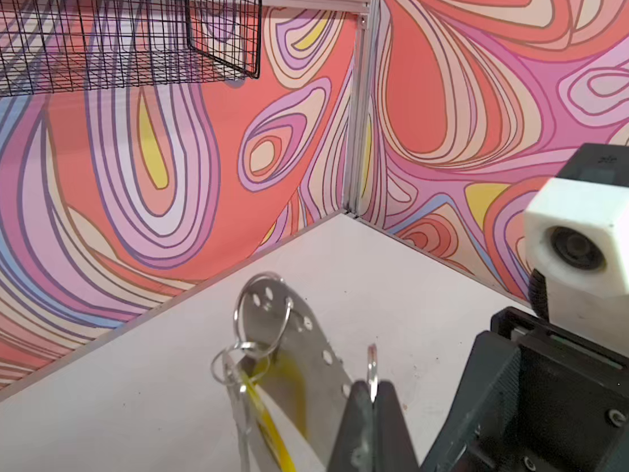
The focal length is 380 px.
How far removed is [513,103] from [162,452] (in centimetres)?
71.3

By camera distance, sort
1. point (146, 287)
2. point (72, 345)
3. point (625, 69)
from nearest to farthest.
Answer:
point (625, 69), point (72, 345), point (146, 287)

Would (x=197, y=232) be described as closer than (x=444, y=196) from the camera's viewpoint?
Yes

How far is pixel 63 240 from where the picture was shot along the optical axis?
0.570m

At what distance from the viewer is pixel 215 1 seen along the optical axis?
56.0 centimetres

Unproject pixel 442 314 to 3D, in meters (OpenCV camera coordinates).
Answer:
(0.232, 0.126, 0.667)

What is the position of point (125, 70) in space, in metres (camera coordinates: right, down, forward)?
(-0.248, -0.212, 0.532)

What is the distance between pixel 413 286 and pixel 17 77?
641mm

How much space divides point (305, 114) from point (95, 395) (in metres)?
0.547

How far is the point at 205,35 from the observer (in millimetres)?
575

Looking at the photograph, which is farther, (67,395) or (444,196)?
(444,196)

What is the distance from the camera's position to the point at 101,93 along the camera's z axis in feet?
1.739

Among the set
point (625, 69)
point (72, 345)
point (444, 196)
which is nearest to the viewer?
point (625, 69)

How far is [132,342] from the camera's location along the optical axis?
2.046ft

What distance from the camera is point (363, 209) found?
0.997m

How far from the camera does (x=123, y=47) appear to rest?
520 millimetres

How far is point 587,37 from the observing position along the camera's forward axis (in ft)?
1.694

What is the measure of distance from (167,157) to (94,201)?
11.2cm

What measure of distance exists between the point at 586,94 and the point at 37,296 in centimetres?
85.4

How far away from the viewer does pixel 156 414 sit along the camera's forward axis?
1.740 feet

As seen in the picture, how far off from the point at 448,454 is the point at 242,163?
645 millimetres

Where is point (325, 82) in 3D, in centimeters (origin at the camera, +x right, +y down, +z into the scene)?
(2.8, -31.2, 79.6)

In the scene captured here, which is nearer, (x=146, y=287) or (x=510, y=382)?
(x=510, y=382)
